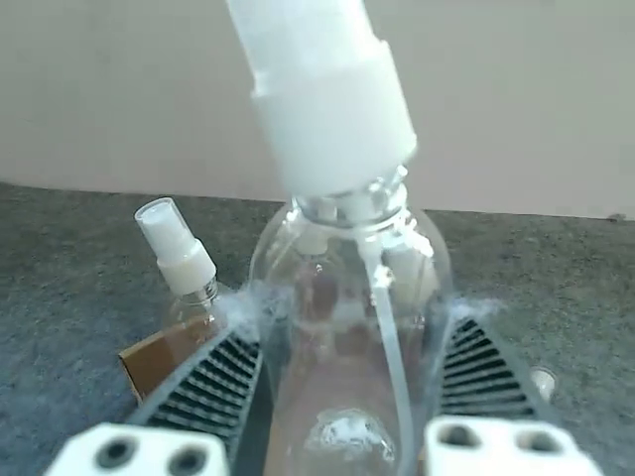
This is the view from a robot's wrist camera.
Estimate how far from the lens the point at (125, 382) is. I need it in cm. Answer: ~29.8 cm
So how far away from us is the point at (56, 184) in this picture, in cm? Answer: ~49.0 cm
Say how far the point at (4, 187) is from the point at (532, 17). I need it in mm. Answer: ~547 mm
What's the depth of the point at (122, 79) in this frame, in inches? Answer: ~15.5 in
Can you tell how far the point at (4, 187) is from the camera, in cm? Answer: ~50.5 cm
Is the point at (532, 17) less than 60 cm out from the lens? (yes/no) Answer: yes
